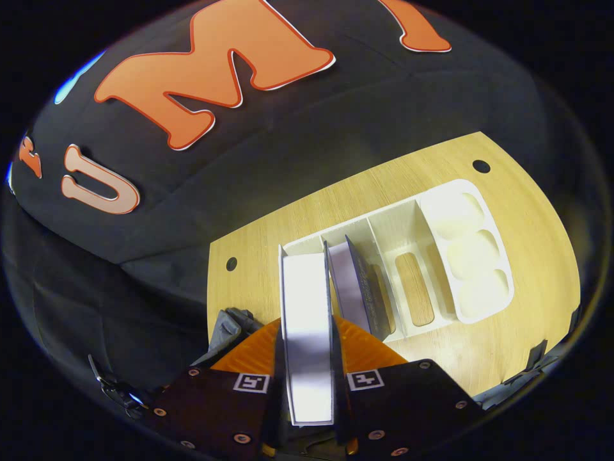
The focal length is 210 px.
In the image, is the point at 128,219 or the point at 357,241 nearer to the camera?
the point at 357,241

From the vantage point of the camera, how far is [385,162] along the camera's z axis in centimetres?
53.9

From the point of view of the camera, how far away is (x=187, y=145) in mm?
323

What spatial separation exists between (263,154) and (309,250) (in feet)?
0.832

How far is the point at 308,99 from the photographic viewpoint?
29.7 centimetres

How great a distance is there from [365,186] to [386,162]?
111mm

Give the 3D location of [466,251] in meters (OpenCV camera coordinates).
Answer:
(0.228, 0.031, 0.225)

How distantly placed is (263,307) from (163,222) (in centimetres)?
43.8

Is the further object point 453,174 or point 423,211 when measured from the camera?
point 453,174

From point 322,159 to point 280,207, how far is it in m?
0.243

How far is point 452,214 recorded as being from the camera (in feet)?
0.807

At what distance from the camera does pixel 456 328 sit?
278 millimetres

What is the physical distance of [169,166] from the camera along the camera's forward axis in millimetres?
357

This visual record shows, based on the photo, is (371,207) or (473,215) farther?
(371,207)

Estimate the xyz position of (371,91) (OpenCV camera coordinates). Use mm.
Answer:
(124, -300, 288)

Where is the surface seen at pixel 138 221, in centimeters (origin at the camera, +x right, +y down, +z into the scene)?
(-53.7, -3.9, 48.8)

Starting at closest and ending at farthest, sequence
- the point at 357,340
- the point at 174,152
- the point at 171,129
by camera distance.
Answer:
the point at 357,340 → the point at 171,129 → the point at 174,152

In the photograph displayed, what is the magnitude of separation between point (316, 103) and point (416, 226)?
0.315m

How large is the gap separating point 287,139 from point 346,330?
39.8 centimetres

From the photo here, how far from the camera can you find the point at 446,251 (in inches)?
9.13

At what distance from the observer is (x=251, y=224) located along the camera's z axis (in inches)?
27.29

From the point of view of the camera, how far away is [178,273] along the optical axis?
0.740 metres

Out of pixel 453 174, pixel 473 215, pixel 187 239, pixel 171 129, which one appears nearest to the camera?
pixel 473 215
